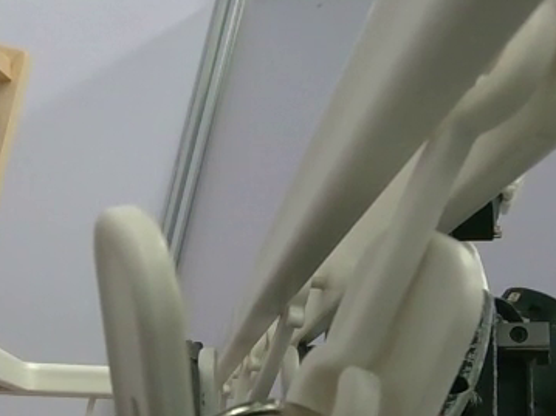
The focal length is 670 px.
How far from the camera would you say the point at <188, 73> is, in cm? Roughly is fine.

Approx. 97 centimetres.

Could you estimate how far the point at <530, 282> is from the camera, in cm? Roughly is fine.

Approx. 78 centimetres.

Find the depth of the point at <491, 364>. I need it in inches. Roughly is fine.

Approx. 9 inches.

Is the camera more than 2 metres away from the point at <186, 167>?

No.

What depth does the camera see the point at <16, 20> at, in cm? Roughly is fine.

Approx. 67 centimetres.

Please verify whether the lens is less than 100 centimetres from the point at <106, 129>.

Yes.

